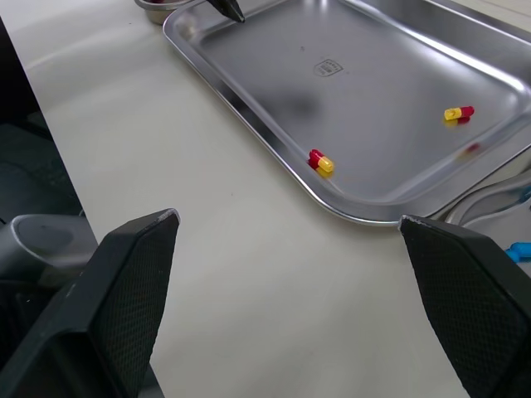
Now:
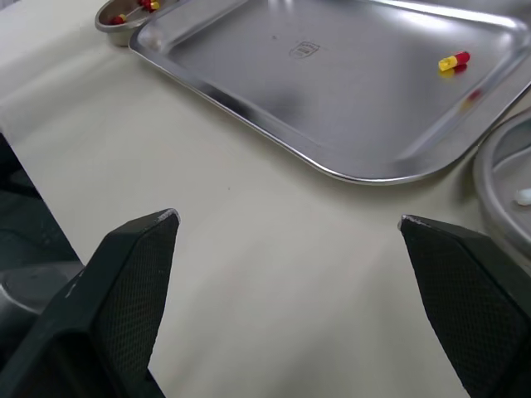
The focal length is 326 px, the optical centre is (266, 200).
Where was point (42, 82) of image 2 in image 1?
[75, 45]
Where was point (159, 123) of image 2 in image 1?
[180, 114]
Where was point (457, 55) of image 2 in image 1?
[462, 108]
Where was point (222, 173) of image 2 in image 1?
[230, 178]
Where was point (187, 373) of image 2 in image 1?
[172, 350]
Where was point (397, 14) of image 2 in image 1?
[423, 49]
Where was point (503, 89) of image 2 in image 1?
[489, 158]
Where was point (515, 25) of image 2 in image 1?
[523, 89]
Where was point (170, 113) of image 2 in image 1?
[192, 106]
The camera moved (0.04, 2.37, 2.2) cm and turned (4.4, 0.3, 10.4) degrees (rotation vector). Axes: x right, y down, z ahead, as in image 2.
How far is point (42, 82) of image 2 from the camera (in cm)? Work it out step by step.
Same point in image 1: (75, 45)
Lens distortion: small
Without the rotation = (75, 45) rotated by (-4.4, -0.3, -10.4) degrees = (56, 110)
Shift in y = 110 - 82 = 28 px
Pixels from centre = 110 - 200 = -90 px
Depth = (focal length * move down - pixels from centre * move ahead) / shift = (326 * 2.37 - (-90) * 2.2) / 28 = (772.62 - (-198)) / 28 = 970.62 / 28 = 34.7 cm
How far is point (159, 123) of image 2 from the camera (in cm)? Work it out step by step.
Same point in image 1: (180, 114)
Lens distortion: small
Without the rotation = (180, 114) rotated by (-4.4, -0.3, -10.4) degrees = (168, 157)
Shift in y = 157 - 123 = 34 px
Pixels from centre = 157 - 200 = -43 px
Depth = (focal length * move down - pixels from centre * move ahead) / shift = (326 * 2.37 - (-43) * 2.2) / 34 = (772.62 - (-94.6)) / 34 = 867.22 / 34 = 25.5 cm
